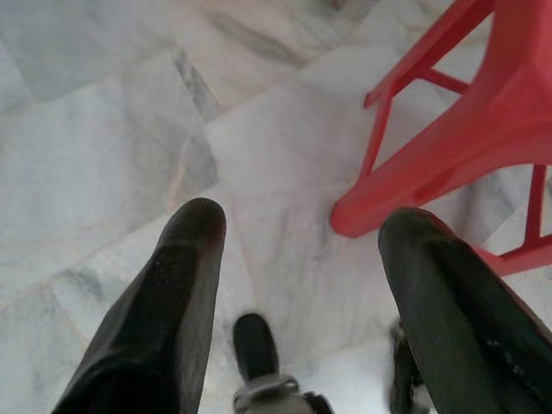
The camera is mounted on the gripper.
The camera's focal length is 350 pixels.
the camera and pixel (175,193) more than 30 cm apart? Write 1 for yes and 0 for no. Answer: 1
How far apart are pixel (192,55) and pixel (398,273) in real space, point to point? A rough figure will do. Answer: 77 cm
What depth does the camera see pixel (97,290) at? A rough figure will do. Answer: 61 cm
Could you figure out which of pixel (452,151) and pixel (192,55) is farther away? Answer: Pixel (192,55)
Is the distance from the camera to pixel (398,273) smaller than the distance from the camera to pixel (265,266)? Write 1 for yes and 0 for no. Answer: 1
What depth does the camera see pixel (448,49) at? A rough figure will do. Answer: 51 cm
